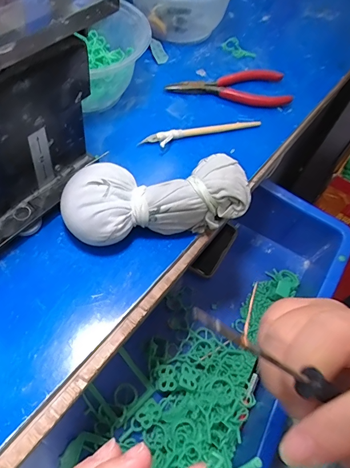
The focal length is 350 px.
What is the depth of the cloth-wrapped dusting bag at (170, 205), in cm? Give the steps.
Opposite edges: (60, 211), (249, 186)
Real span across the view ≈ 14.5 cm
Span in pixels = sqrt((249 - 60)^2 + (211 - 186)^2) = 191 px
Depth = focal length * real span / span in pixels = 350 * 14.5 / 191 = 26.6 cm
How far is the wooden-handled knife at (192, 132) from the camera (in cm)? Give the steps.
Opposite edges: (138, 144), (242, 122)
Real span across the view ≈ 10.0 cm
Span in pixels = sqrt((242 - 138)^2 + (144 - 122)^2) = 106 px
Depth = focal length * real span / span in pixels = 350 * 10.0 / 106 = 33.0 cm
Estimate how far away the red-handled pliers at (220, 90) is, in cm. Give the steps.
Opposite edges: (165, 87), (292, 100)
Real span across the view ≈ 13.1 cm
Span in pixels = sqrt((292 - 165)^2 + (100 - 87)^2) = 128 px
Depth = focal length * real span / span in pixels = 350 * 13.1 / 128 = 35.8 cm
